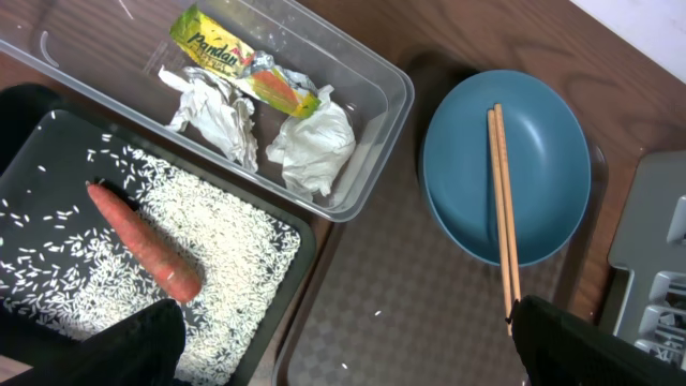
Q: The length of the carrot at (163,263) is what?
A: 0.128 m
